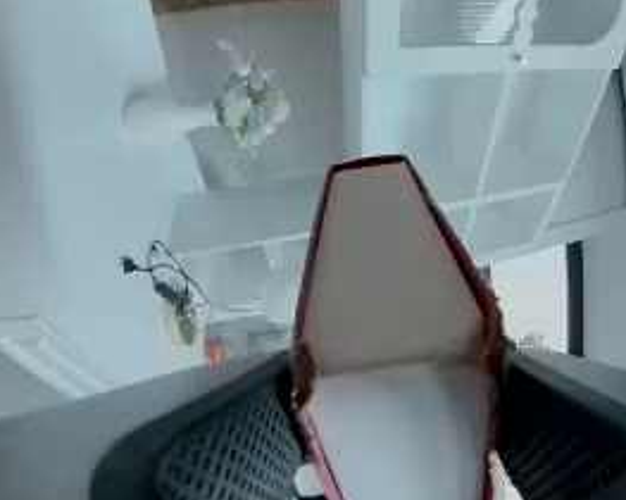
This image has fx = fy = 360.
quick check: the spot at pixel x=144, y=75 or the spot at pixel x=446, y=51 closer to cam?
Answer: the spot at pixel x=446, y=51
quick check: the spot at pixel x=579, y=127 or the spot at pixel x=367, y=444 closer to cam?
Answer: the spot at pixel x=367, y=444
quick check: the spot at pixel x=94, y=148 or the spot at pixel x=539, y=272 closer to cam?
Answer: the spot at pixel x=94, y=148
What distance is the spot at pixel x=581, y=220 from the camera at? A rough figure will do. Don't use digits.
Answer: one thousand four hundred forty-one millimetres
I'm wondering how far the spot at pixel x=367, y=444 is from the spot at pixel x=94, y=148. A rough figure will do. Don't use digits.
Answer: seven hundred seven millimetres
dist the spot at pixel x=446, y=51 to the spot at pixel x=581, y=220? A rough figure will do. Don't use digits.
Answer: one thousand three hundred eighty millimetres
